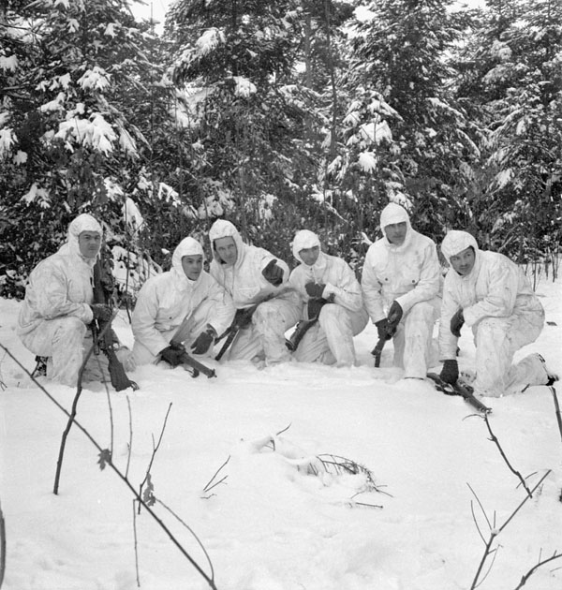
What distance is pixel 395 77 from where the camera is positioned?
10.9 metres

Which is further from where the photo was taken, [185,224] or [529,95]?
[529,95]

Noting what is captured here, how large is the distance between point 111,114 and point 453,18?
8093 mm

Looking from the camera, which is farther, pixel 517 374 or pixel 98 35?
pixel 98 35

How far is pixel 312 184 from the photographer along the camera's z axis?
8.40 metres

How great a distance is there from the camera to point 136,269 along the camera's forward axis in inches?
308

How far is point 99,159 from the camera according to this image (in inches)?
271

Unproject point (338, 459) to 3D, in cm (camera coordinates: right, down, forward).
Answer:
(31, 87, 316)

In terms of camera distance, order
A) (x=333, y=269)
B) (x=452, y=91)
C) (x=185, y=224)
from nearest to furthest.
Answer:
1. (x=333, y=269)
2. (x=185, y=224)
3. (x=452, y=91)

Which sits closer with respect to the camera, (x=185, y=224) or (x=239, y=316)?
(x=239, y=316)

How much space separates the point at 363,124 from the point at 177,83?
3.14 metres

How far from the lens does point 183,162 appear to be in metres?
9.34

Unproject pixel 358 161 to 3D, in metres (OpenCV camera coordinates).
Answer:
(1.13, -1.95, 8.70)

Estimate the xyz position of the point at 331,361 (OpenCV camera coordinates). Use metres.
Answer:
(0.46, 0.62, 5.51)

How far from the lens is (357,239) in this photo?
28.1 feet

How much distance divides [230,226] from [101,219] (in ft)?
9.09

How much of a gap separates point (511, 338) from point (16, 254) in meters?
6.40

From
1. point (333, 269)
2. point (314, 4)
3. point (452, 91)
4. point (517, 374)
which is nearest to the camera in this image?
point (517, 374)

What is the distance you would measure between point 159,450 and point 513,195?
32.8ft

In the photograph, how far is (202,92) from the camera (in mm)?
10625

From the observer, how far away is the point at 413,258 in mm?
5355

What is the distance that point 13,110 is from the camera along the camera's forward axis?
24.4 feet

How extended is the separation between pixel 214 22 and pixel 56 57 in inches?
158
